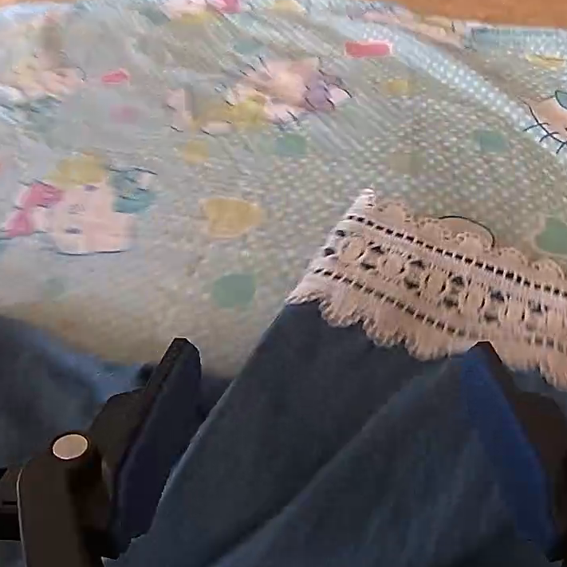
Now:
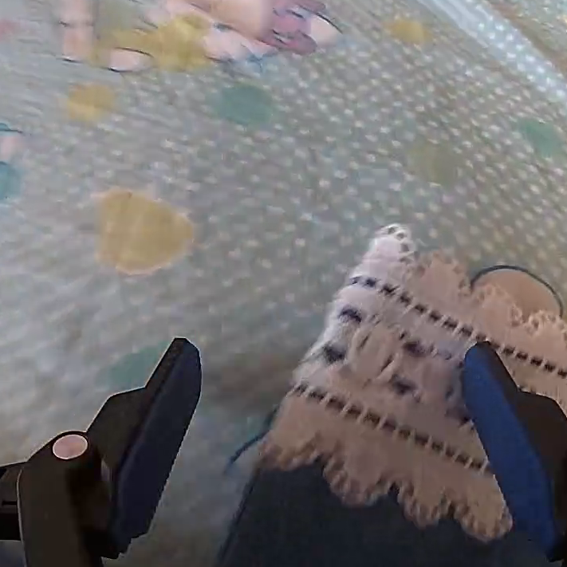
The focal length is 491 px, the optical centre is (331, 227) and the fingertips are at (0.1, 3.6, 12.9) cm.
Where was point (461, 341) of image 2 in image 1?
[407, 244]
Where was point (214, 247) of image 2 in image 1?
[273, 220]
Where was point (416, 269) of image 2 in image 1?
[377, 208]
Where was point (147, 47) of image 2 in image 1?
[229, 118]
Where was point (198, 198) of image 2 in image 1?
[264, 197]
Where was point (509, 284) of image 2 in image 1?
[448, 221]
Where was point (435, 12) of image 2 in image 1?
[418, 71]
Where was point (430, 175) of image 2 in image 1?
[404, 170]
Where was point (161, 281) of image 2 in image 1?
[242, 239]
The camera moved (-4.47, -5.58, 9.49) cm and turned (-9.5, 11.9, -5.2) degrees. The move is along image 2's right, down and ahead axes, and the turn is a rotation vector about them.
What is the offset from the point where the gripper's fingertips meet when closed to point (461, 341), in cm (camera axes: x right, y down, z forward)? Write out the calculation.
Match in image 1: (407, 244)
Lens distortion: small
With the camera's turn undone = (407, 244) rotated by (9.5, -11.9, 5.2) degrees = (306, 164)
Disparity in y = 164 − 341 = -177 px
Pixels from centre = 164 − 227 = -63 px
Depth = (focal length × move down − pixels from centre × move ahead) ÷ disparity = (491 × (-5.58) − (-63) × 9.49) ÷ (-177) = (-2739.78 − (-597.87)) ÷ (-177) = -2141.91 ÷ (-177) = 12.1 cm
Right of the camera ≈ 3.4 cm
Down from the camera ≈ 3.0 cm
Offset = (right, down, depth) − fingertips = (3.4, 3.0, 12.1) − (0.1, 3.6, 12.9) = (3.3, -0.6, -0.8) cm
Between the fingers? maybe
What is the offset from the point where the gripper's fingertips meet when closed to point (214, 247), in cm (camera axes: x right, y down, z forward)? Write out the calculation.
Match in image 1: (273, 220)
Lens distortion: small
With the camera's turn undone = (273, 220) rotated by (9.5, -11.9, 5.2) degrees = (168, 125)
Disparity in y = 125 − 247 = -122 px
Pixels from centre = 125 − 227 = -102 px
Depth = (focal length × move down − pixels from centre × move ahead) ÷ disparity = (491 × (-5.58) − (-102) × 9.49) ÷ (-122) = (-2739.78 − (-967.98)) ÷ (-122) = -1771.8 ÷ (-122) = 14.5 cm
Right of the camera = (x − centre x) × depth ÷ focal length = (214 − 331) × 14.5 ÷ 491 = -3.5 cm
Down from the camera = (y − centre y) × depth ÷ focal length = (247 − 227) × 14.5 ÷ 491 = 0.6 cm
Offset = (right, down, depth) − fingertips = (-3.5, 0.6, 14.5) − (0.1, 3.6, 12.9) = (-3.6, -3.0, 1.6) cm
Between the fingers? no
